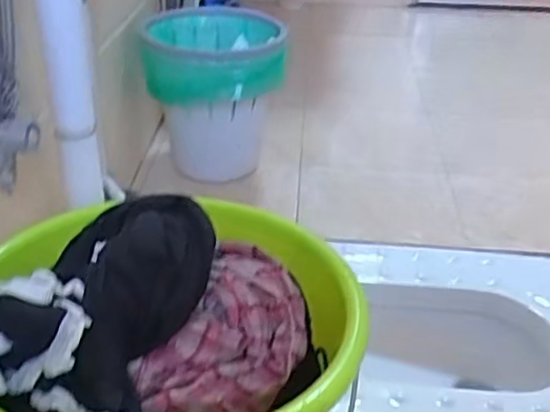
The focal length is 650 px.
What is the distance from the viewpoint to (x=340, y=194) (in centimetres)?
127.9

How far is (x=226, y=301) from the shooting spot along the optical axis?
0.510 meters

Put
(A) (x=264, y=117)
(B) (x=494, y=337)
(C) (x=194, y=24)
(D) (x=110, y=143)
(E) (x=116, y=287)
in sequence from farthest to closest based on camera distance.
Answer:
1. (A) (x=264, y=117)
2. (C) (x=194, y=24)
3. (D) (x=110, y=143)
4. (B) (x=494, y=337)
5. (E) (x=116, y=287)

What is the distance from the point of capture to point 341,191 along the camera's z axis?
1.279 metres

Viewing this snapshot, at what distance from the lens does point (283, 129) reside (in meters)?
1.397

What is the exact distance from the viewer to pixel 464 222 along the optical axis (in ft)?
3.756

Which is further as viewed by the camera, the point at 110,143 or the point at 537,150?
the point at 537,150

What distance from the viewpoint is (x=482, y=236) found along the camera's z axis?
1118 mm

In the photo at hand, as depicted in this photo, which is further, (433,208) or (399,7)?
(399,7)

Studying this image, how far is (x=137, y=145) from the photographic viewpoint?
1.141 metres

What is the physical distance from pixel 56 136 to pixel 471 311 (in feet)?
2.175

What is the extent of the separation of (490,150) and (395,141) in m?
0.259

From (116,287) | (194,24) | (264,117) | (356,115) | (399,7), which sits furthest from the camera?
(399,7)

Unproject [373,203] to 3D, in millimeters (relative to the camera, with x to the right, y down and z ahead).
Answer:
(193, -5, 1272)

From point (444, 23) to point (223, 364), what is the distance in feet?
6.168

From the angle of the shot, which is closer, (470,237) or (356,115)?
(470,237)

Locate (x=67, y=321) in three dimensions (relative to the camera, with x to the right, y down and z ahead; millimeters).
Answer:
(-145, 81, 446)

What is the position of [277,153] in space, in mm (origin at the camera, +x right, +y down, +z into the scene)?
(4, -106, 1315)

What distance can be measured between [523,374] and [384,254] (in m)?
0.285

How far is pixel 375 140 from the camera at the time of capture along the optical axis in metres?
1.619

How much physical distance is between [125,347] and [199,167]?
2.890 feet

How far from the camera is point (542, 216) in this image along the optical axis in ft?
3.807

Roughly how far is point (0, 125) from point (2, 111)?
0.042ft
